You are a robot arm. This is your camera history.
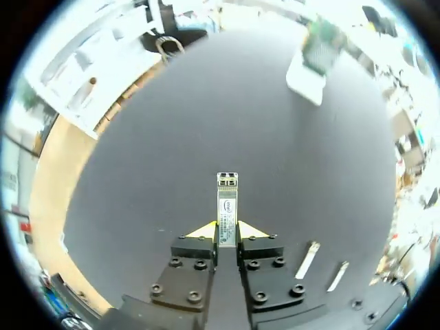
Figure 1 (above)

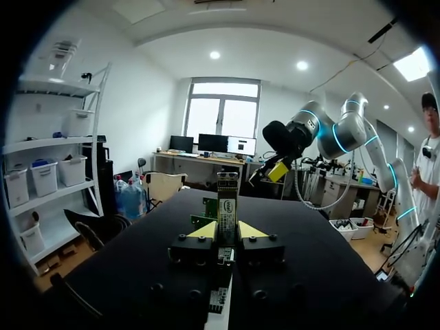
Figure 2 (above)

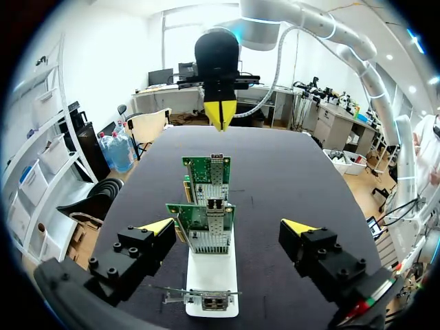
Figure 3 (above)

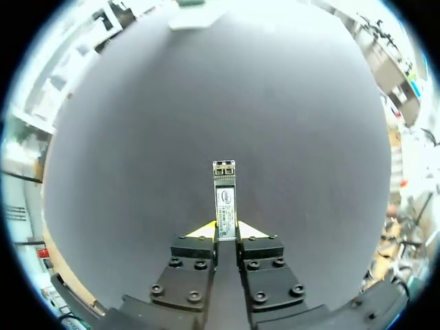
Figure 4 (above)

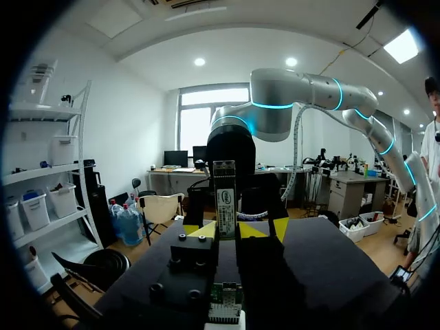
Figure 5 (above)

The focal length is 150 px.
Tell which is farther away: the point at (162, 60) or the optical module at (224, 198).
Depth comparison of the point at (162, 60) and the optical module at (224, 198): the farther is the point at (162, 60).
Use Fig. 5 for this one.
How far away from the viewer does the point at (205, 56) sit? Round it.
From where the picture was taken, the point at (205, 56) is about 178 cm away.
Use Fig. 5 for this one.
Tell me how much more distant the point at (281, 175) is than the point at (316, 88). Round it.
Along the viewing axis, the point at (281, 175) lies beyond the point at (316, 88) by 242 cm.
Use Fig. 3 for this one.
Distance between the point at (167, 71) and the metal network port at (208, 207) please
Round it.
Measured in 3D, the distance from the point at (167, 71) to the metal network port at (208, 207) is 316 cm.
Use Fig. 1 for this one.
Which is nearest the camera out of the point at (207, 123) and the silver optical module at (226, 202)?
Between the silver optical module at (226, 202) and the point at (207, 123), the nearer to the camera turns out to be the silver optical module at (226, 202).
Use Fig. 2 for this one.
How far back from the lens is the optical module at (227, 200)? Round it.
The camera sees the optical module at (227, 200) at a depth of 11 cm.
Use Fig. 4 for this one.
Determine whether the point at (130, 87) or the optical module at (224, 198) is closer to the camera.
Of the point at (130, 87) and the optical module at (224, 198), the one in front from the camera's view is the optical module at (224, 198).
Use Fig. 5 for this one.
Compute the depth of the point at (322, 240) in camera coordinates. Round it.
The estimated depth of the point at (322, 240) from the camera is 38 cm.
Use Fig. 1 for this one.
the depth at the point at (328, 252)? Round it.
The z-distance from the camera to the point at (328, 252) is 15 cm.
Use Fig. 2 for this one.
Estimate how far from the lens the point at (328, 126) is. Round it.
From the lens, the point at (328, 126) is about 36 cm away.
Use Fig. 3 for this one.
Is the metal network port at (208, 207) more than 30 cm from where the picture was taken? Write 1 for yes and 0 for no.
0
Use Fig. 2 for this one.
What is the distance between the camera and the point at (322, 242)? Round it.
The point at (322, 242) appears at a camera distance of 33 cm.
